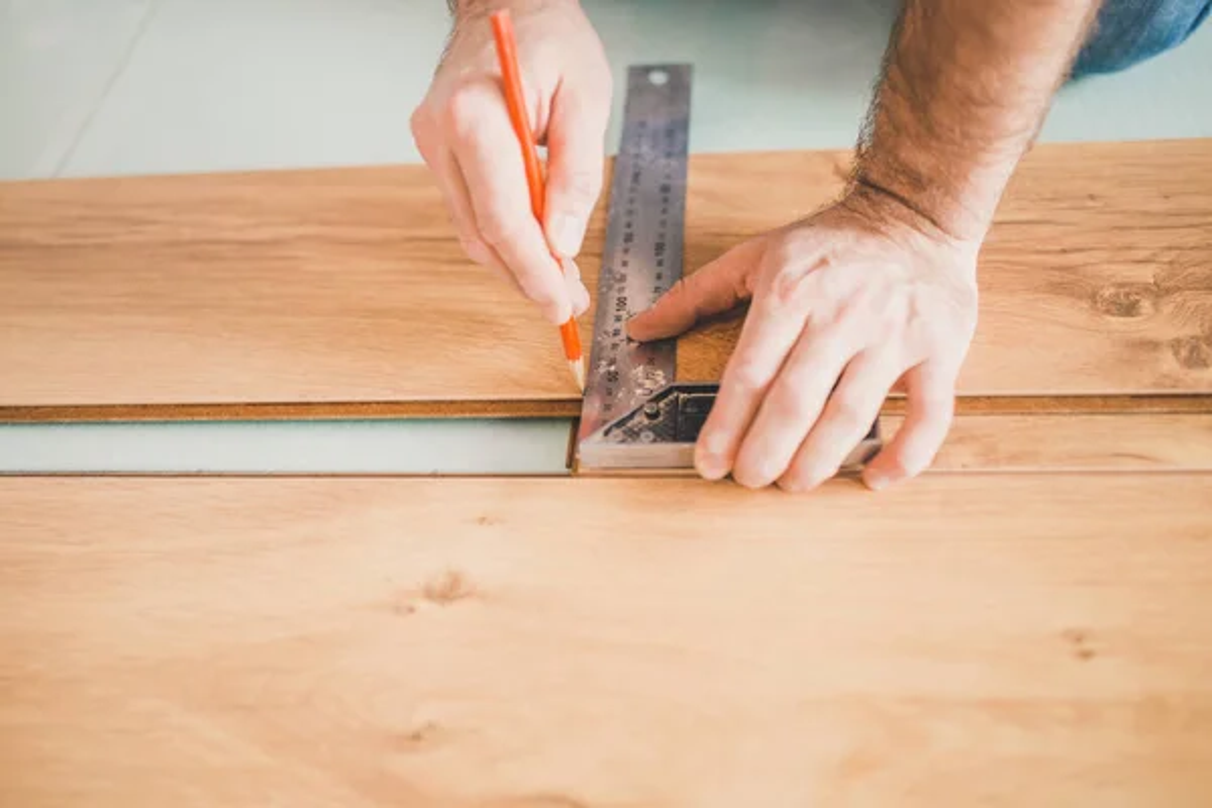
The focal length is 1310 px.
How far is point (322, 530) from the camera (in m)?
0.56
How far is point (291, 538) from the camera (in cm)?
56.3
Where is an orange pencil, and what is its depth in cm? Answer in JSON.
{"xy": [532, 168], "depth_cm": 55.1}
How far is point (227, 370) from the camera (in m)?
0.64
